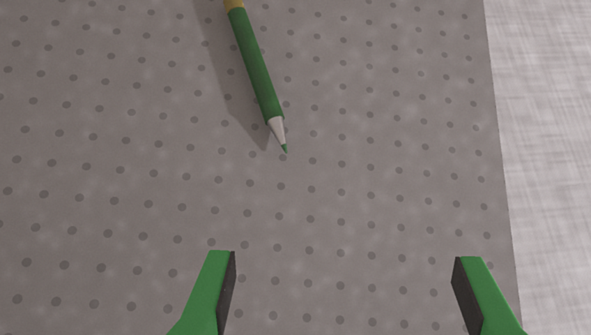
How far into the scene is the marker near (256, 70), counting from the camera?
=> About 15 inches.
Which of the point at (110, 133) and the point at (549, 112) is at the front, depth-wise?
=> The point at (110, 133).
Find how much deeper the point at (188, 40) is than the point at (14, 195) in this image.
=> About 3 inches.
How far is the point at (562, 164) from where the picture was taken?
=> About 17 inches.
Need the farther of the point at (485, 100) and the point at (47, 219) from the camera.
=> The point at (485, 100).
Let me check the distance from the point at (14, 195) to the marker near (256, 70).
=> About 8 inches.
